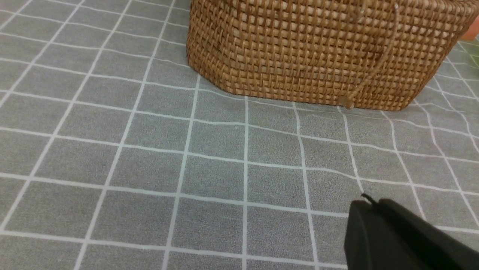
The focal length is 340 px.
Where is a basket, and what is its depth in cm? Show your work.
Location: (348, 53)
Edges: (187, 55), (446, 55)
Apparent span = 446 − 187 = 259 px
True span ≈ 24.9 cm
Distance = focal length × true span ÷ apparent span = 340 × 24.9 ÷ 259 = 32.7 cm
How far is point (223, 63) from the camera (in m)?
0.31
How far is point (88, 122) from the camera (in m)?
0.27
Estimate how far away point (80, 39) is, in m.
0.35
